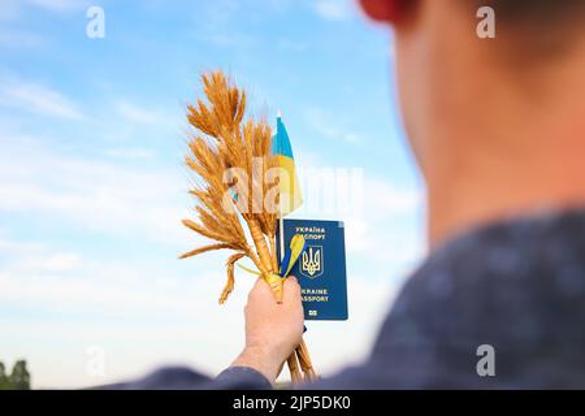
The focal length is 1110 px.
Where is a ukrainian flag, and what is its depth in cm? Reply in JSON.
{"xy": [287, 170], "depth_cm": 136.1}
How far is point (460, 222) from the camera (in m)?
0.737
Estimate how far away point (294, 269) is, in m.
1.368
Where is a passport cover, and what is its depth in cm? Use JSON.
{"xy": [320, 268], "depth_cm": 138.4}
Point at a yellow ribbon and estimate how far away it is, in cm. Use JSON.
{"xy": [278, 278], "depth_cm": 134.2}
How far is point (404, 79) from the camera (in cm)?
78.5
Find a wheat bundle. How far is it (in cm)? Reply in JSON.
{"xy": [235, 191], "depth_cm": 133.7}
